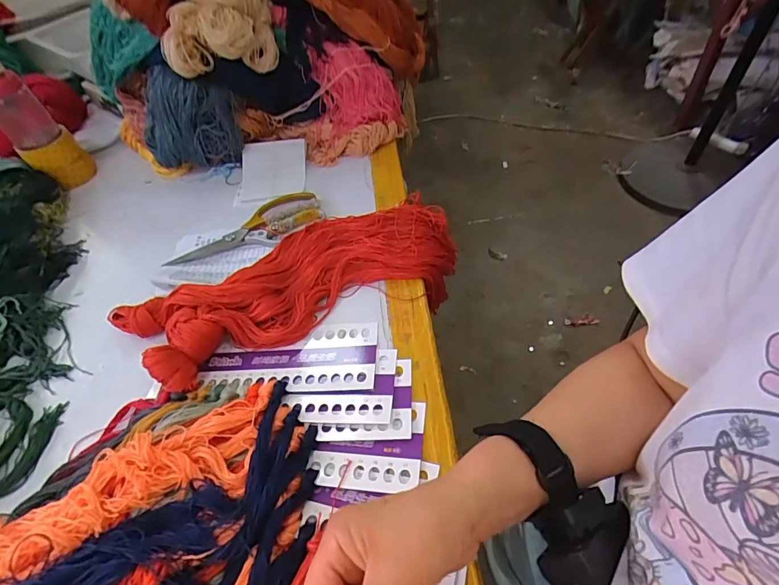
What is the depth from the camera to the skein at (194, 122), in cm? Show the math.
Edge pixels: (165, 63), (165, 167)
Actual size across the line of sight ≈ 16.6 cm
Apparent size = 167 - 63 = 104 px
Focal length ≈ 430 px
Distance = focal length · actual size / apparent size = 430 · 16.6 / 104 = 68.6 cm
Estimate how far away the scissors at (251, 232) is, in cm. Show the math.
Edge pixels: (174, 265), (303, 192)
Actual size across the line of sight ≈ 20.5 cm
Apparent size = √((303 - 174)² + (265 - 192)²) = 148 px
Distance = focal length · actual size / apparent size = 430 · 20.5 / 148 = 59.6 cm
